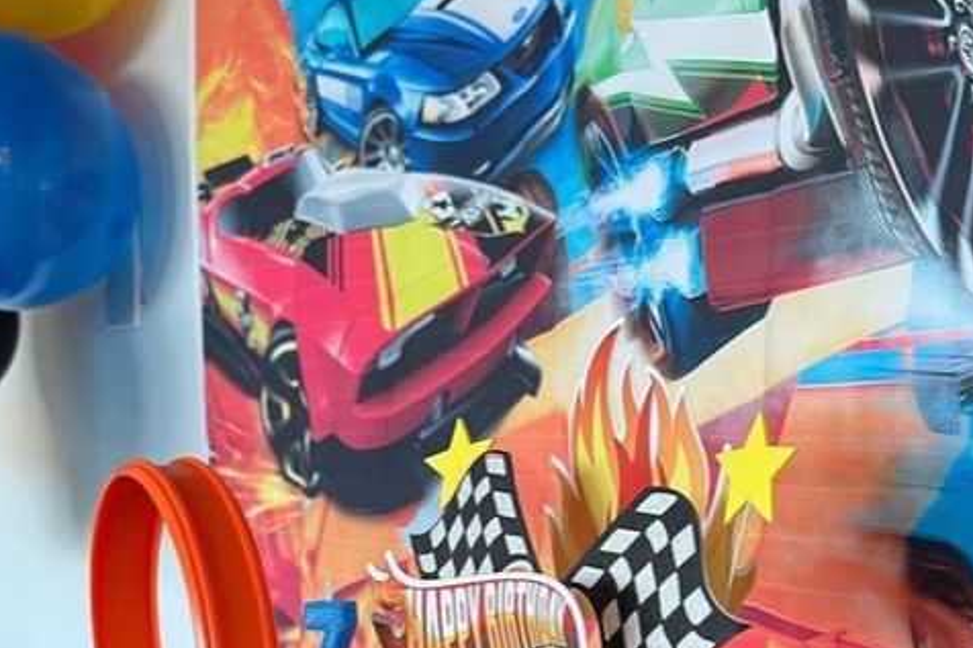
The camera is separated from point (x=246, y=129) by 1.245 m.
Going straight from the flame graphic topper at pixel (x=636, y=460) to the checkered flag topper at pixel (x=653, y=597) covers 0.218 m.
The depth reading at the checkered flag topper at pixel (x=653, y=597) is 0.794 m.
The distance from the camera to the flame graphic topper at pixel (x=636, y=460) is 1.004 m.
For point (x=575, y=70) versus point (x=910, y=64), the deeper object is point (x=575, y=70).
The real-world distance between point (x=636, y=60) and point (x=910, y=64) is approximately 0.151 m.
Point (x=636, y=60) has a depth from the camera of 0.984 m.
